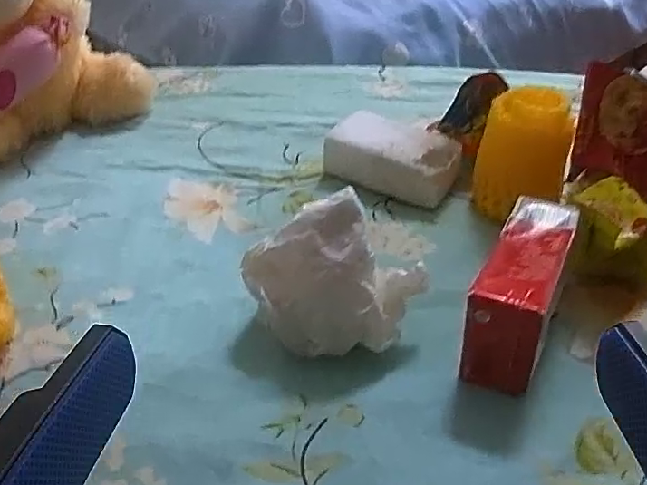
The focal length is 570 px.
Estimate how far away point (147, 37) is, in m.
0.784
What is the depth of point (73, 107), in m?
0.447
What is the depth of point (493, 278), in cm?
22.6
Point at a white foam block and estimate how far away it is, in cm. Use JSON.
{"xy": [402, 162], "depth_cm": 35.3}
